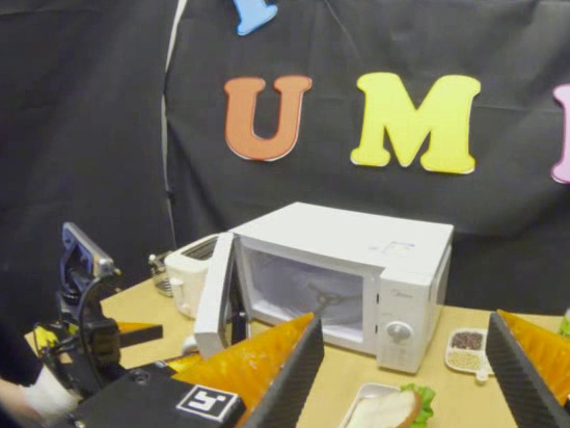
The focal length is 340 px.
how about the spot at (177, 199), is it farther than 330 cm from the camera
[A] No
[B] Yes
A
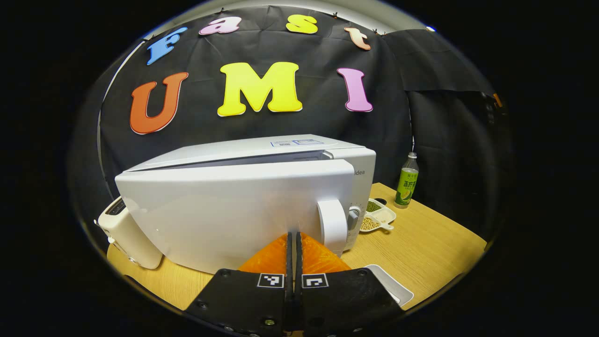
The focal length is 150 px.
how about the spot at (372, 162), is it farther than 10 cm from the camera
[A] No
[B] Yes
B
